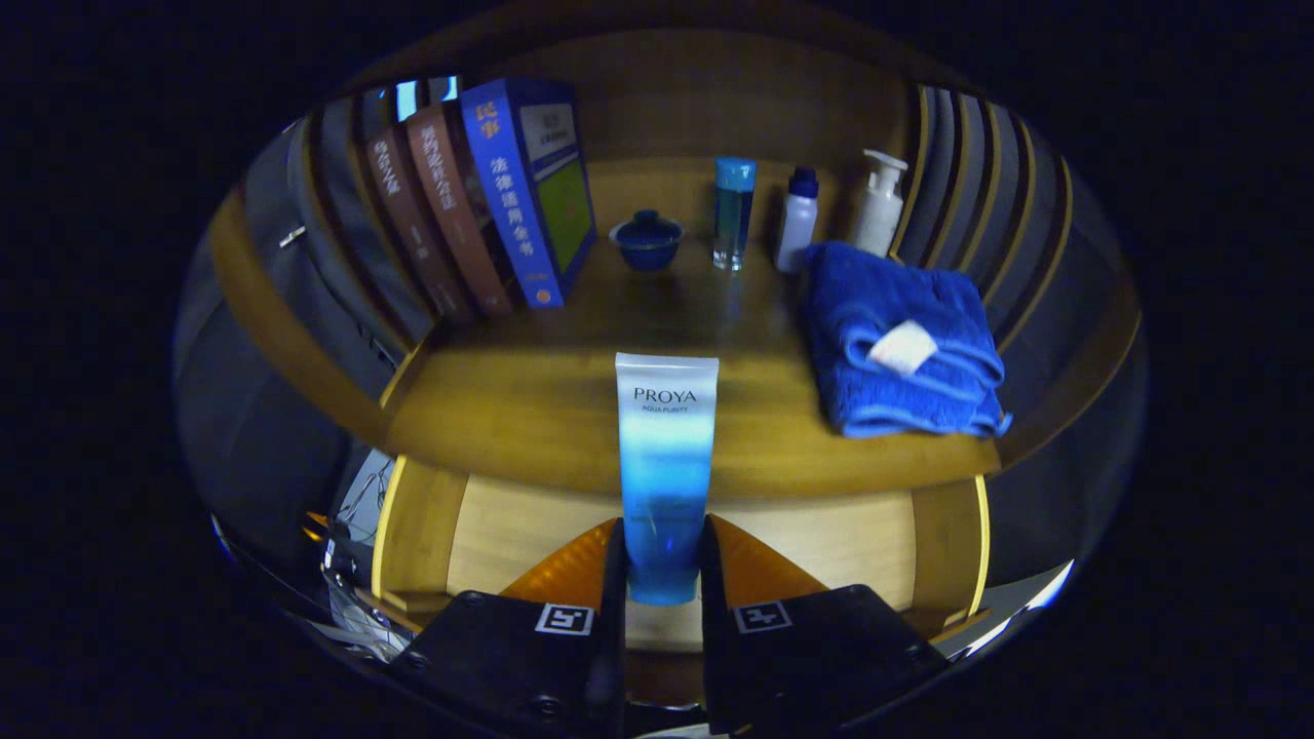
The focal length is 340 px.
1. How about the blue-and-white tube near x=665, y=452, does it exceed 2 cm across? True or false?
True.
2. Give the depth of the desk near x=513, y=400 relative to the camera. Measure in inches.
9.3 in.
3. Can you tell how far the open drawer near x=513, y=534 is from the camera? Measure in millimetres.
272 mm.
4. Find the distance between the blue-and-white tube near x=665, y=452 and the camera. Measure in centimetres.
10.8 cm.
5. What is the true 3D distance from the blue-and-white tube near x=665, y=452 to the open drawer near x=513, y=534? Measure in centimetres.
26.2 cm.
